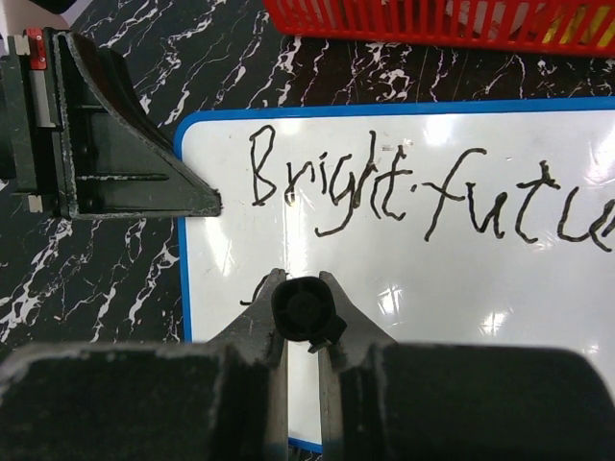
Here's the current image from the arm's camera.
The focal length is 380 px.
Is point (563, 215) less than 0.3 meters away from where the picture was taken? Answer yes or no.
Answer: Yes.
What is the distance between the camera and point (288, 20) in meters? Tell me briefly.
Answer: Depth: 0.425 meters.
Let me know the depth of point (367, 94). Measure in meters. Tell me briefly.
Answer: It's roughly 0.386 meters from the lens.
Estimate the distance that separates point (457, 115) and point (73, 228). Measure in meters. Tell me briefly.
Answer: 0.395 meters or so.
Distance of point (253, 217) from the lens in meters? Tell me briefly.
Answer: It's 0.225 meters away.
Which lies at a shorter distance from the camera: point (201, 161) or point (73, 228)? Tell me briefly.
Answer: Point (201, 161) is closer to the camera.
